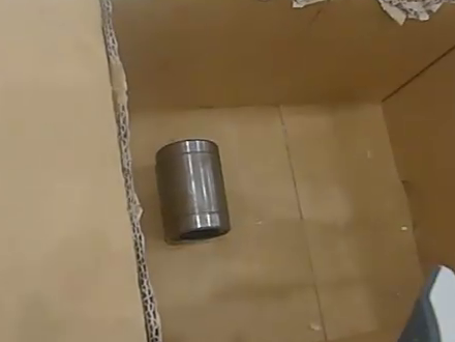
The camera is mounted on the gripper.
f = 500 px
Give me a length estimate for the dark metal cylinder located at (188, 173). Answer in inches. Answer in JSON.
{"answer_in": 3.0}
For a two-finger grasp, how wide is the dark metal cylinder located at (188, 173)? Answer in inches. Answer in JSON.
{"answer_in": 1.9}
